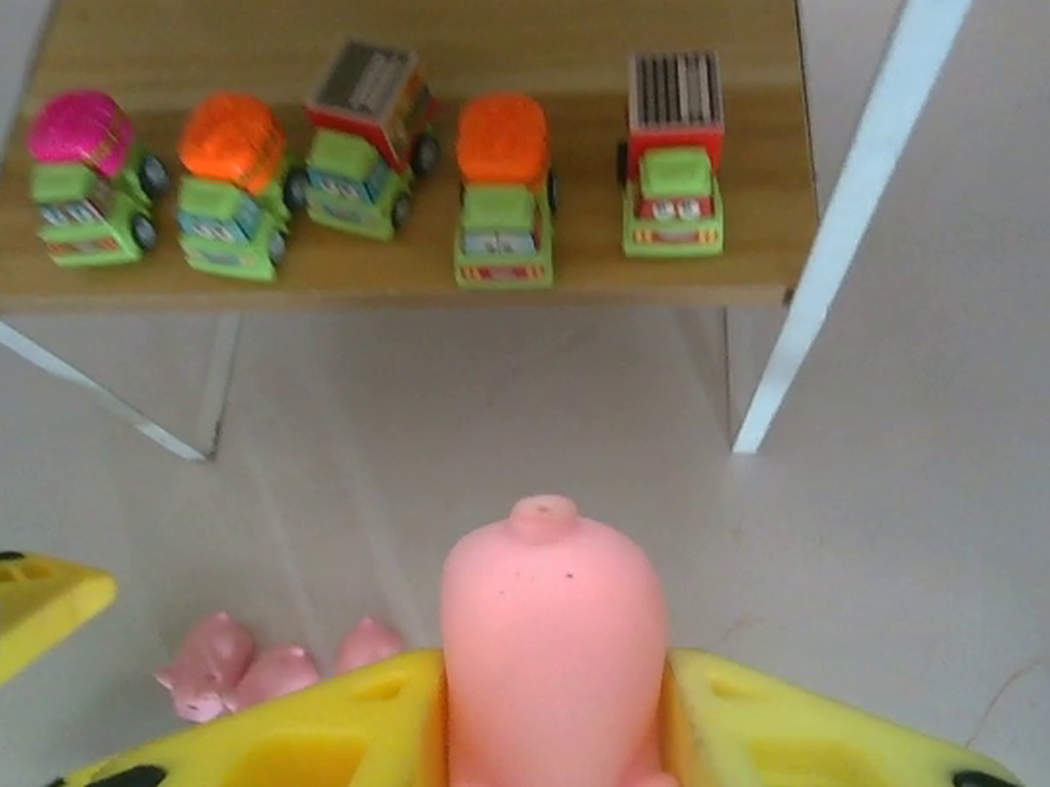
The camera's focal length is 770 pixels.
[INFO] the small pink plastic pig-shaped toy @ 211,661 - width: 30 millimetres.
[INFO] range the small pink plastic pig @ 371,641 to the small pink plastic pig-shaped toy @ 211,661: 74 millimetres.
